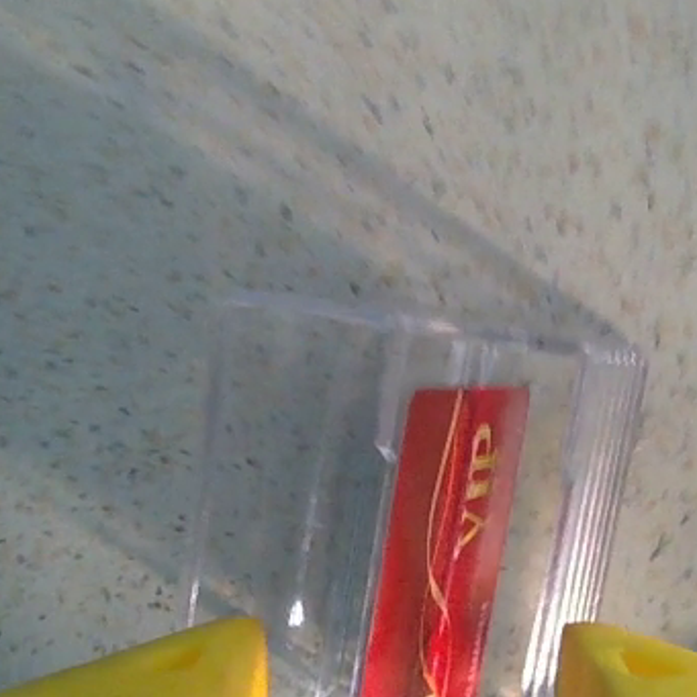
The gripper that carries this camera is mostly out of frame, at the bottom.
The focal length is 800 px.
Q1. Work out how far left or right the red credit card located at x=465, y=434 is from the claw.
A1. About 11 millimeters right, I think.

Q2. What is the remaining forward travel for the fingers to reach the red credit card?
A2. The red credit card is 77 millimeters ahead.

